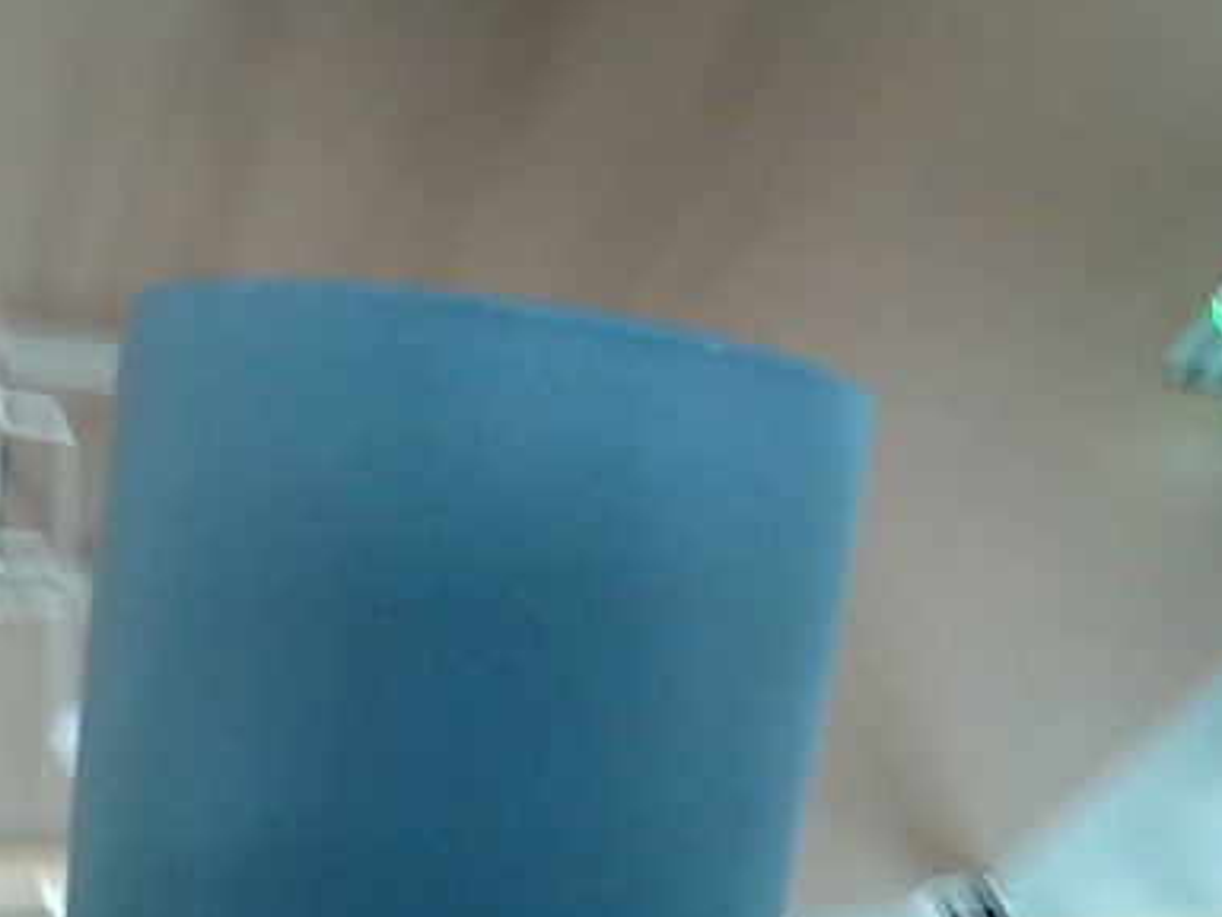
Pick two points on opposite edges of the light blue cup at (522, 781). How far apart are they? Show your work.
True size ≈ 6.5 cm
Edge pixels: (85, 731), (799, 813)
Size in the image = sqrt((799 - 85)^2 + (813 - 731)^2) = 719 px
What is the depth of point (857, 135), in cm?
43.7
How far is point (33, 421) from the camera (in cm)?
44.8
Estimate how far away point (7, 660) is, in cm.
54.0
